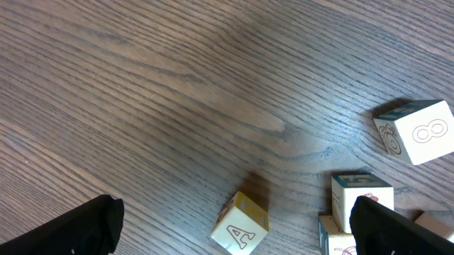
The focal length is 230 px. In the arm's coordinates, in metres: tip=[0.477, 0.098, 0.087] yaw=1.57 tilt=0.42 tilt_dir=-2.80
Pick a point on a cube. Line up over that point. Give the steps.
Cube: at (415, 127)
Spot straight below the gripper: (243, 163)
Offset right in the picture ≈ 0.106 m
Offset up in the picture ≈ 0.033 m
Picture right, in the arm's axes = (cos(yaw), sin(yaw)) = (cos(1.57), sin(1.57)) = (0.001, 1.000)
Picture up, in the arm's axes = (-sin(yaw), cos(yaw)) = (-1.000, 0.001)
Move = offset right × picture right + offset up × picture up = 0.106 × (0.001, 1.000) + 0.033 × (-1.000, 0.001) = (-0.033, 0.106) m
Target = tip + move = (0.477, 0.098) + (-0.033, 0.106) = (0.444, 0.204) m
Length of the move = √((-0.033)² + 0.106²) = 0.111 m
Lined up already (within 0.02 m)? 0.111 ≥ 0.02, so no
